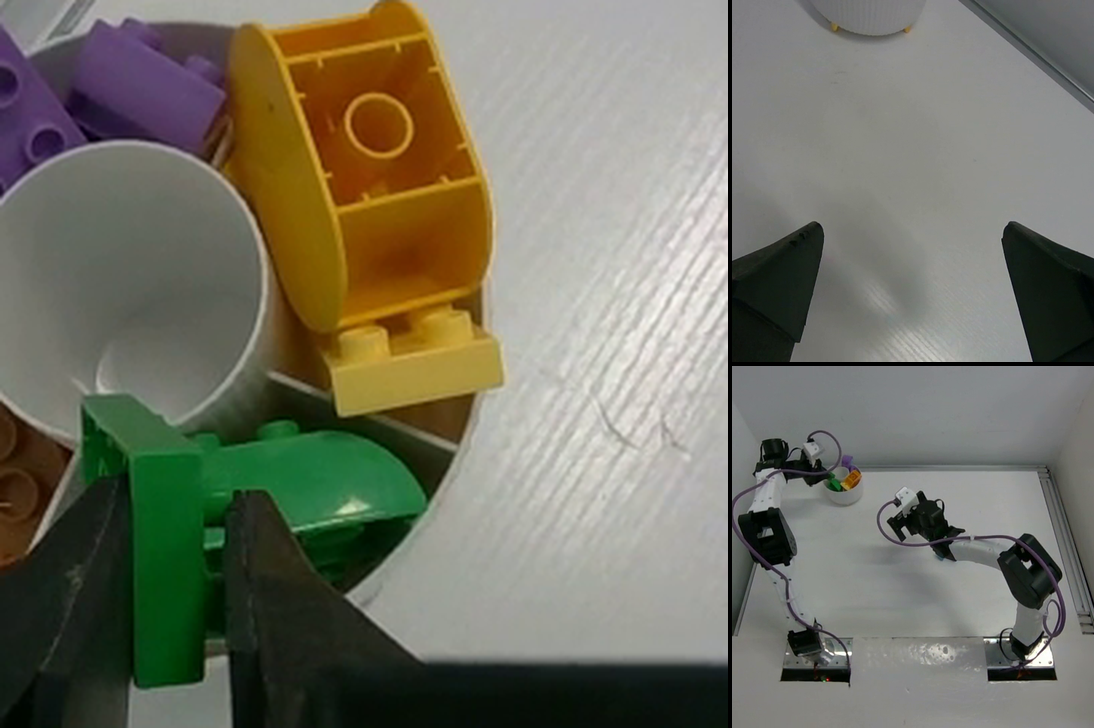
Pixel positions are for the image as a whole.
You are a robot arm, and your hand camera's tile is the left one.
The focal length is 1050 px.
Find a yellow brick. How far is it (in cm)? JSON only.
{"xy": [362, 170], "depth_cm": 18.8}
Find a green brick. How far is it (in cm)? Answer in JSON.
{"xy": [154, 477], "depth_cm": 13.6}
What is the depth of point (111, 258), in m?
0.241
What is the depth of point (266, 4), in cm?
34.3
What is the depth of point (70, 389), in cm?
24.5
